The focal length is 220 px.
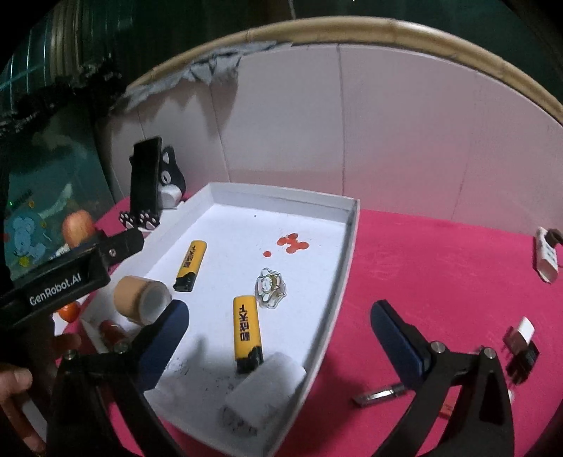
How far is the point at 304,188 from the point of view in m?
0.341

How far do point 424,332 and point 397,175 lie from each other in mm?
217

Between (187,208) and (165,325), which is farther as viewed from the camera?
(187,208)

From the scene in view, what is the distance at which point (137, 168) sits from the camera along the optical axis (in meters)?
0.326

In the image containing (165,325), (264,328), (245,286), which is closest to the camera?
(165,325)

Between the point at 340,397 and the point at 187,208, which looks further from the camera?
the point at 187,208

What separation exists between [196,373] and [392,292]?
0.699 ft

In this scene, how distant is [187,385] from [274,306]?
11.9cm

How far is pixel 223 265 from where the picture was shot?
26.3 centimetres

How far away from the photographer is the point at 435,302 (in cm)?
18.2

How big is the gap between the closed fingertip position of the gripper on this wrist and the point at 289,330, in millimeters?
80

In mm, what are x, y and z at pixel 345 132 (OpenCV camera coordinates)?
(91, -144, 263)

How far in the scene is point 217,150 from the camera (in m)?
0.341

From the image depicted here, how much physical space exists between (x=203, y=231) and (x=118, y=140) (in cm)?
36.7

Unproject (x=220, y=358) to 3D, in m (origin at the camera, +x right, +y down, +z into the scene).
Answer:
(-0.054, 0.111, 0.172)

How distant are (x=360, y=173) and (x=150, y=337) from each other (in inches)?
12.30

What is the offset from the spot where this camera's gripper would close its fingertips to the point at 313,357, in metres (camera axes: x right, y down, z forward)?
(0.029, 0.069, 0.038)

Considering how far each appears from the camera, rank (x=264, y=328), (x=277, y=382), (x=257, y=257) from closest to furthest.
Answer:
(x=277, y=382) → (x=264, y=328) → (x=257, y=257)

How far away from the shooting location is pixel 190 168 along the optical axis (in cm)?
38.2

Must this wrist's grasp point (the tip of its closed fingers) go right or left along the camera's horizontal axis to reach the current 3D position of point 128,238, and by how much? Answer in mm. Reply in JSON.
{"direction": "left", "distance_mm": 107}

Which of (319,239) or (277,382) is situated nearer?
(277,382)

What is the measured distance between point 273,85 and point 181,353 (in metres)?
0.345

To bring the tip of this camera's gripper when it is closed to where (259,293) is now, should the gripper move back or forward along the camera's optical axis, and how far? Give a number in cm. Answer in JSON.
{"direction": "forward", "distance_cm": 8.5}

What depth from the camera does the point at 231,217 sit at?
341 mm

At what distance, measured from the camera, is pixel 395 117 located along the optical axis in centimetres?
22.5

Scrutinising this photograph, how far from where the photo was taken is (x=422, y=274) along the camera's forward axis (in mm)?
214

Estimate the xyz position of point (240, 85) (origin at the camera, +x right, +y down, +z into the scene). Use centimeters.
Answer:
(-5.8, -22.3, 25.8)
